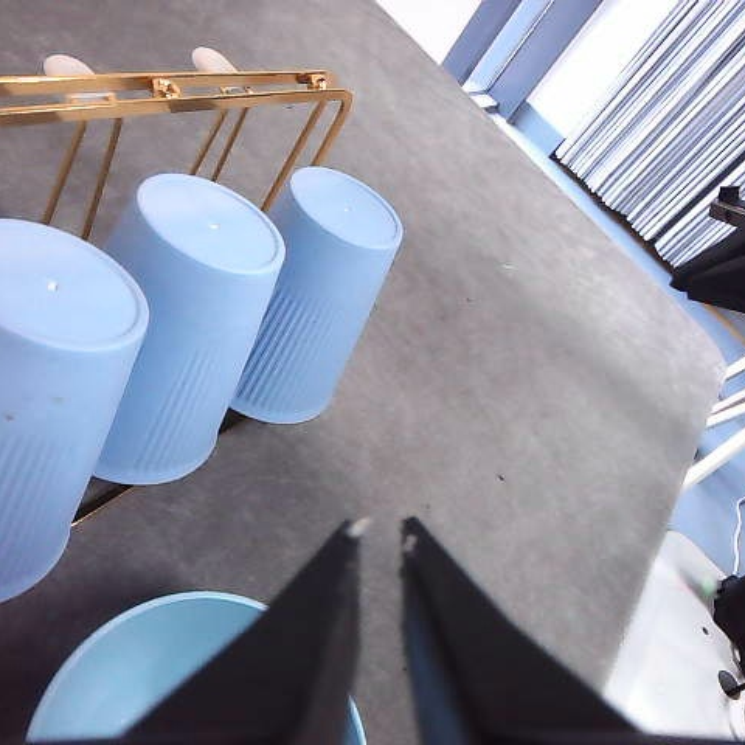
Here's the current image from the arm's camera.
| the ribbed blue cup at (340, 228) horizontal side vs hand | Left. |
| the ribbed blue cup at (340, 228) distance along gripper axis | 7.8 in. |
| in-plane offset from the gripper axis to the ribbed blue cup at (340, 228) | 0.7 in to the left, then 0.9 in up. |
